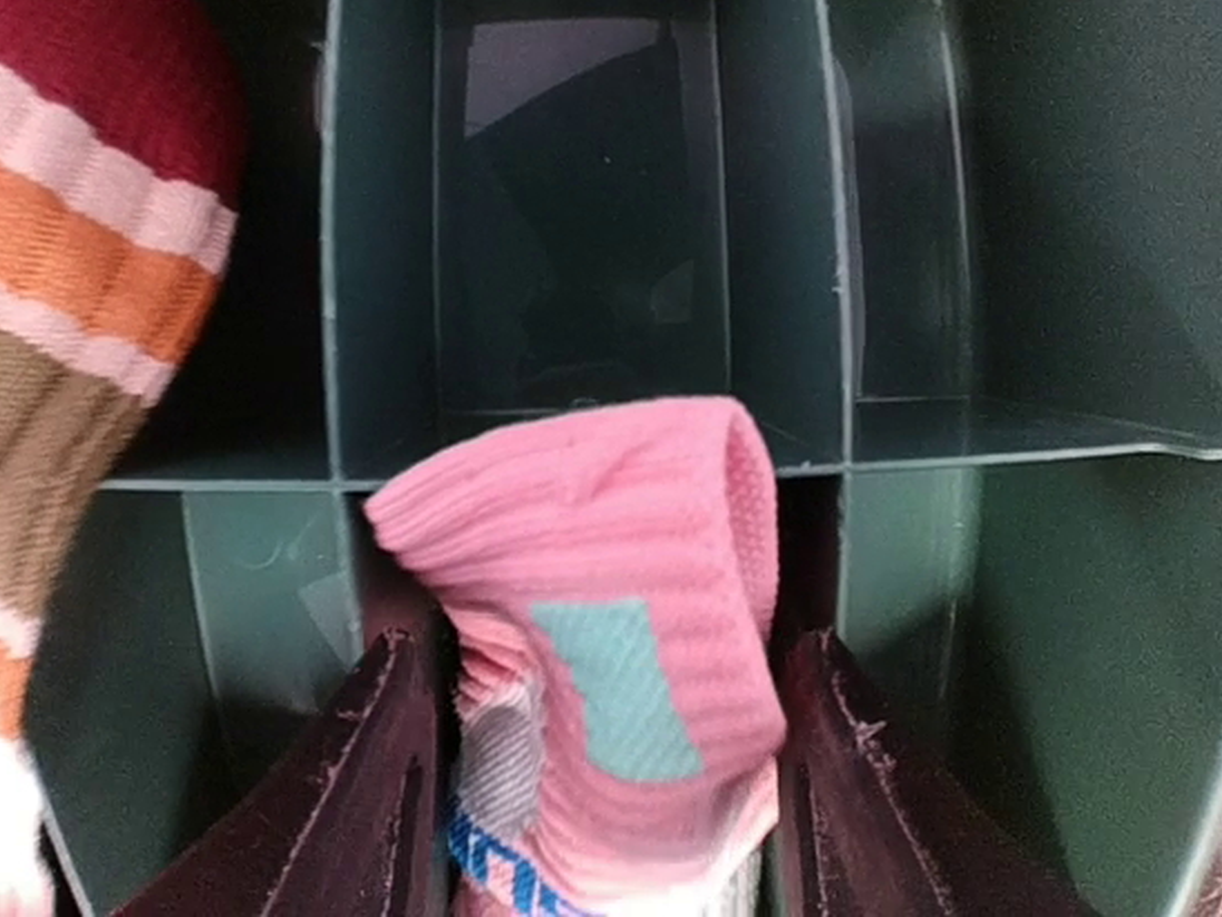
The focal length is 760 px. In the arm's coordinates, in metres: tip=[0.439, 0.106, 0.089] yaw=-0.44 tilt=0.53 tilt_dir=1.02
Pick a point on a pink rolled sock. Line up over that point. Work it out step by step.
Pink rolled sock: pixel (600, 628)
Going straight down, the gripper lands at: (610, 655)
Error right in the picture: about -0.001 m
Error up in the picture: about 0.004 m
Picture right, in the arm's axes = (cos(yaw), sin(yaw)) = (cos(-0.44), sin(-0.44)) = (0.905, -0.426)
Picture up, in the arm's axes = (-sin(yaw), cos(yaw)) = (0.426, 0.905)
Move = error right * picture right + error up * picture up = -0.001 * (0.905, -0.426) + 0.004 * (0.426, 0.905) = (0.001, 0.004) m
Goal = tip + move = (0.439, 0.106) + (0.001, 0.004) = (0.440, 0.110) m
Length of the move = sqrt(0.001^2 + 0.004^2) = 0.004 m
Lined up before the move (within 0.02 m)? 0.004 < 0.02, so yes
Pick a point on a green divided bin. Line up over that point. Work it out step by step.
Green divided bin: pixel (1024, 181)
Going straight down, the gripper lands at: (610, 655)
Error right in the picture: about 0.084 m
Error up in the picture: about 0.066 m
Picture right, in the arm's axes = (cos(yaw), sin(yaw)) = (cos(-0.44), sin(-0.44)) = (0.905, -0.426)
Picture up, in the arm's axes = (-sin(yaw), cos(yaw)) = (0.426, 0.905)
Move = error right * picture right + error up * picture up = 0.084 * (0.905, -0.426) + 0.066 * (0.426, 0.905) = (0.104, 0.024) m
Goal = tip + move = (0.439, 0.106) + (0.104, 0.024) = (0.543, 0.130) m
Length of the move = sqrt(0.104^2 + 0.024^2) = 0.107 m
Lined up before the move (within 0.02 m)? 0.107 >= 0.02, so no
